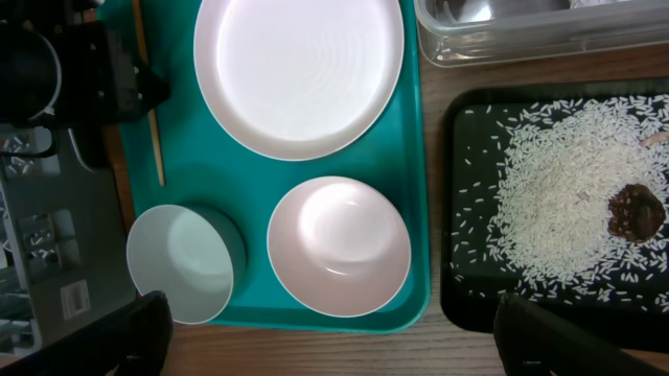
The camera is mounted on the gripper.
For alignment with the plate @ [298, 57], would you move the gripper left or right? left
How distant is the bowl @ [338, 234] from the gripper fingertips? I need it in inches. ~8.5 in
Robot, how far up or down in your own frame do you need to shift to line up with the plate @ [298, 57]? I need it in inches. up: 2.0 in
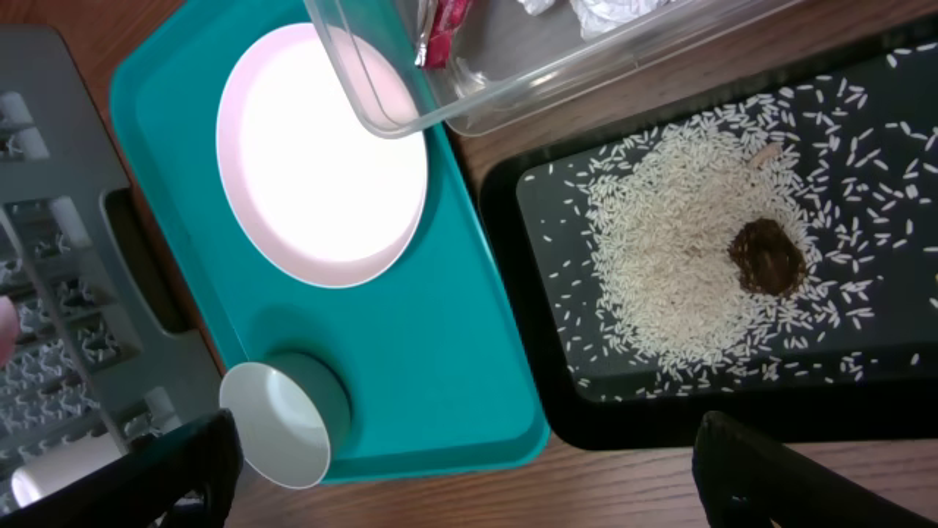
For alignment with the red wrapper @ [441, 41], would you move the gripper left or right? left
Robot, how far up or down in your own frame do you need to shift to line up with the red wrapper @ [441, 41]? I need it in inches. up: 2.9 in
